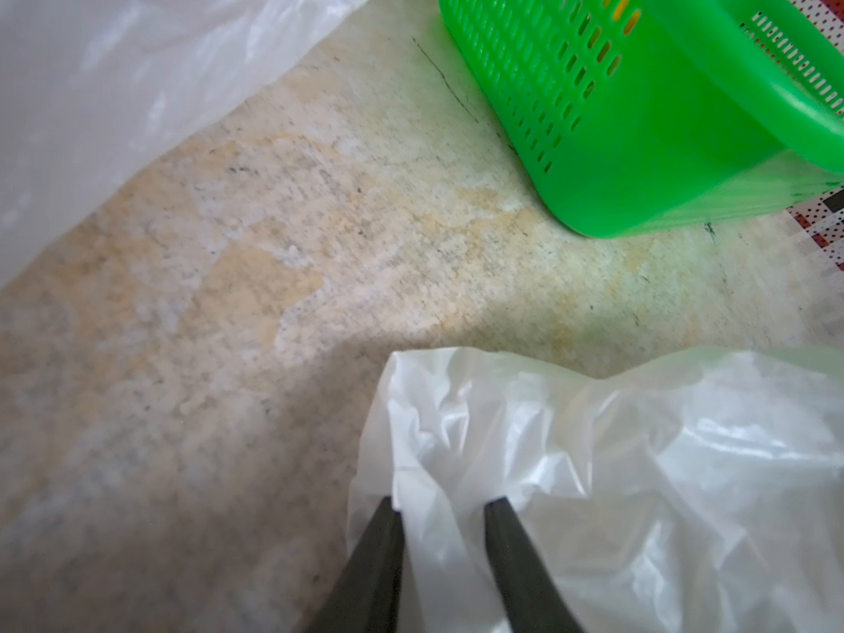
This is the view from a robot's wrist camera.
Right or left: which way to slide the gripper toward the green basket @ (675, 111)?
Right

How far into the scene is the green basket, counting from the camera (cm)?
Around 12.4 cm

In the end effector's frame, what's the up/down move from the current aim to the green basket (cm)?
9.1 cm up

